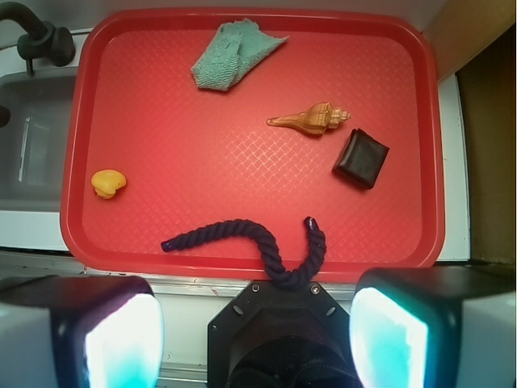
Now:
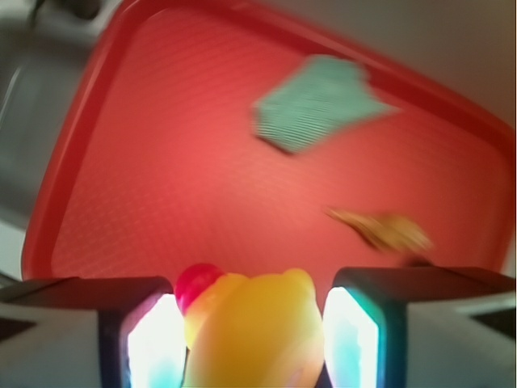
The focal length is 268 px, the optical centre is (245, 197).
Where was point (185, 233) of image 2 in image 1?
[169, 170]
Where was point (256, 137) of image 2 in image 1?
[199, 90]
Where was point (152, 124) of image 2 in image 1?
[127, 106]
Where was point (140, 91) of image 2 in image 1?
[114, 88]
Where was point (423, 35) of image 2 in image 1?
out of view
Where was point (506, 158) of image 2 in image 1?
[400, 39]
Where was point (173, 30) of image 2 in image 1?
[124, 44]
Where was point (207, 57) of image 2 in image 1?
[151, 52]
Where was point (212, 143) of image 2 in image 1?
[170, 104]
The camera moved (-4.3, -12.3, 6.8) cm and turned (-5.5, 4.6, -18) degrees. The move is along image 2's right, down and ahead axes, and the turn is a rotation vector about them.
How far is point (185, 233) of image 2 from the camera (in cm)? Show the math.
In image 1: (169, 170)
Lens distortion: small
Without the rotation = (169, 170) rotated by (5.5, -4.6, 18) degrees = (161, 116)
Shift in y = 116 - 233 = -117 px
Pixels from centre = 116 - 197 = -81 px
Depth = (focal length * move down - pixels from centre * move ahead) / shift = (268 * (-12.3) - (-81) * 6.8) / (-117) = (-3296.4 - (-550.8)) / (-117) = -2745.6 / (-117) = 23.5 cm
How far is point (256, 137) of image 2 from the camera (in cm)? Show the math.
In image 1: (199, 90)
Lens distortion: small
Without the rotation = (199, 90) rotated by (5.5, -4.6, 18) degrees = (216, 45)
Shift in y = 45 - 137 = -92 px
Pixels from centre = 45 - 197 = -152 px
Depth = (focal length * move down - pixels from centre * move ahead) / shift = (268 * (-12.3) - (-152) * 6.8) / (-92) = (-3296.4 - (-1033.6)) / (-92) = -2262.8 / (-92) = 24.6 cm
